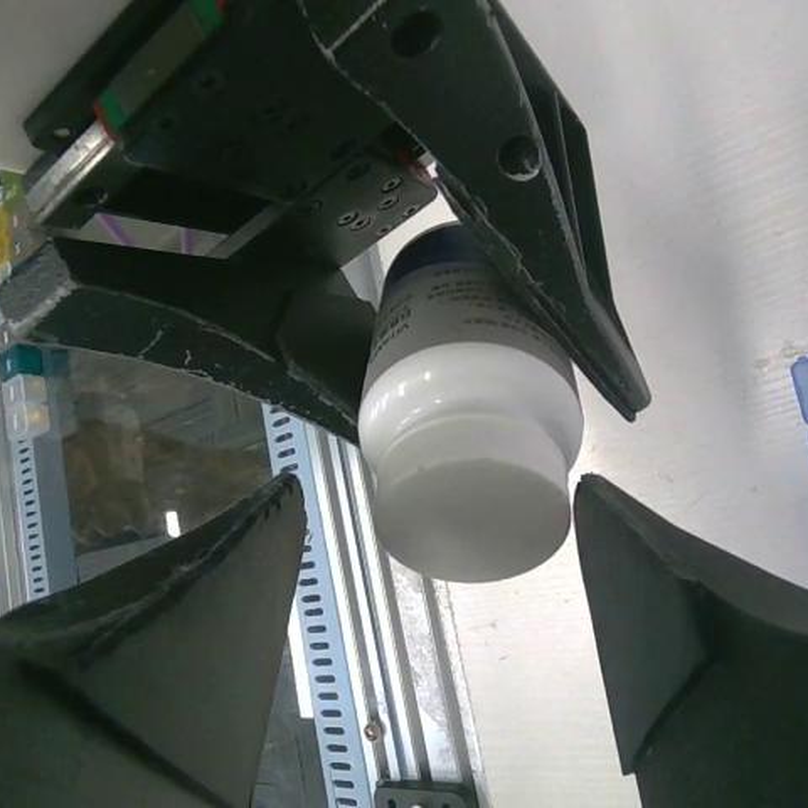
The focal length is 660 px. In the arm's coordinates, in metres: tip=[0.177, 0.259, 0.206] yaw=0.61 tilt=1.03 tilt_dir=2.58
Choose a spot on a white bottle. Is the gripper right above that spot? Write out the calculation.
White bottle: pixel (472, 413)
Going straight down, the gripper lands at: (440, 486)
Error right in the picture: about 0.019 m
Error up in the picture: about 0.016 m
Picture right, in the arm's axes = (cos(yaw), sin(yaw)) = (cos(0.61), sin(0.61)) = (0.820, 0.573)
Picture up, in the arm's axes = (-sin(yaw), cos(yaw)) = (-0.573, 0.820)
Move = error right * picture right + error up * picture up = 0.019 * (0.820, 0.573) + 0.016 * (-0.573, 0.820) = (0.006, 0.024) m
New position = tip + move = (0.177, 0.259) + (0.006, 0.024) = (0.183, 0.283) m
Length of the move = sqrt(0.006^2 + 0.024^2) = 0.025 m
Lined up (within 0.02 m)? 0.025 >= 0.02, so no
